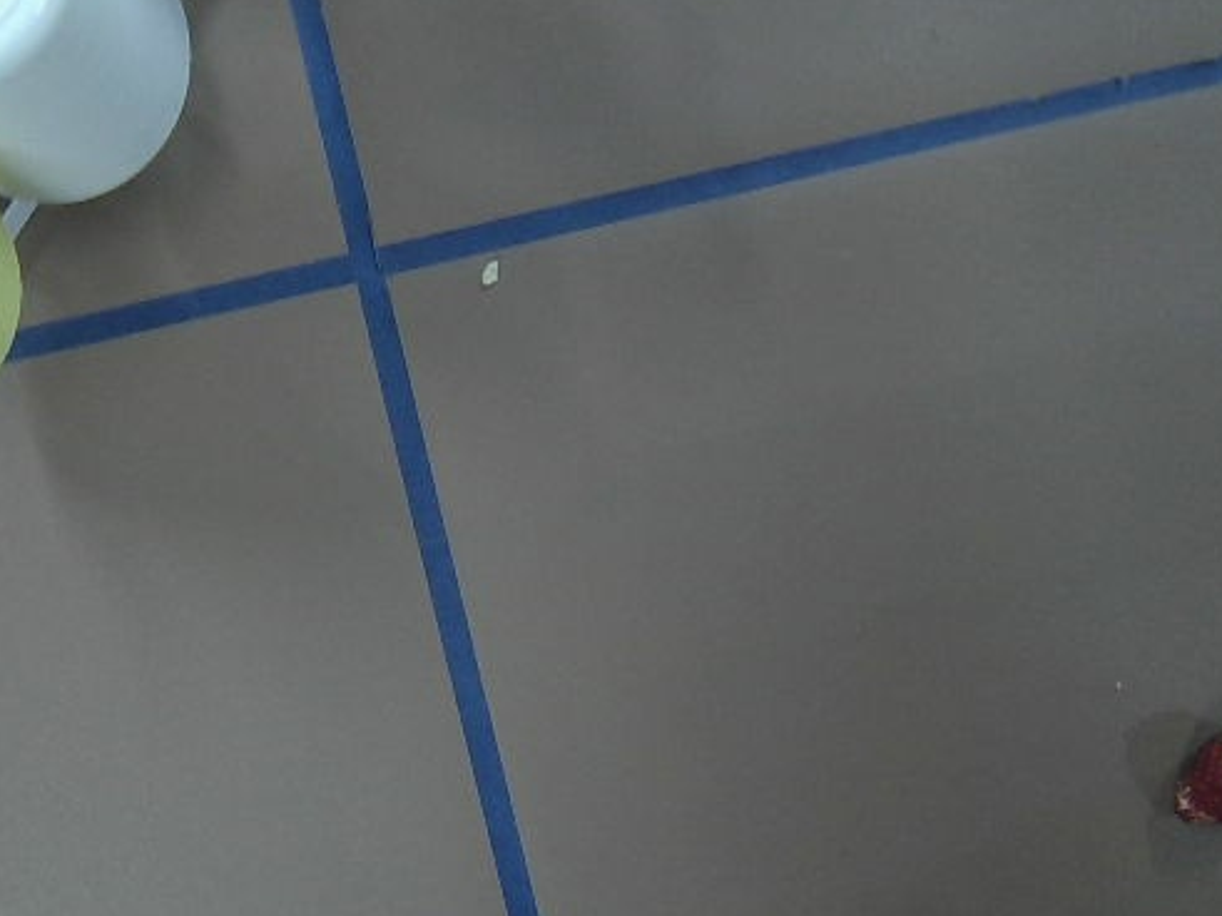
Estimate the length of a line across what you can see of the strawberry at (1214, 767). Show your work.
Real size ~ 2.8 cm
Edges: (1214, 735), (1214, 822)
Size in pixels = 822 - 735 = 87 px
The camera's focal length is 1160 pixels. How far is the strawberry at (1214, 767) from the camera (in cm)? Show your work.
Distance from the camera = focal length * real size / size in pixels = 1160 * 2.8 / 87 = 37.3 cm
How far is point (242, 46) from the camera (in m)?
0.375
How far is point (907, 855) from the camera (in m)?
0.387
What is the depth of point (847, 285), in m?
0.387
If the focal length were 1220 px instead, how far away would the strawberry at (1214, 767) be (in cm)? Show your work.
Distance from the camera = focal length * real size / size in pixels = 1220 * 2.8 / 87 = 39.3 cm
